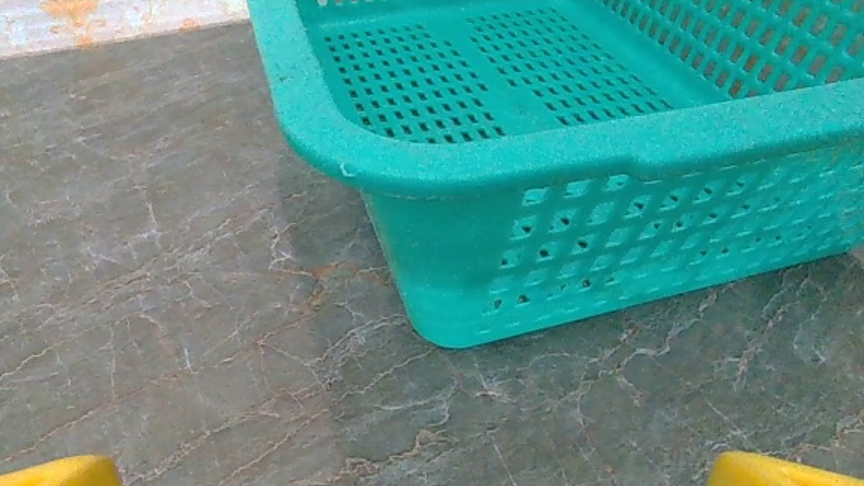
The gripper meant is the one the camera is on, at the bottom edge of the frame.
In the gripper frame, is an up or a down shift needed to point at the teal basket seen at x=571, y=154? up
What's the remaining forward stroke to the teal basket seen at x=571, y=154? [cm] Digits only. 3.9
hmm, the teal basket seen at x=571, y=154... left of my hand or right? right
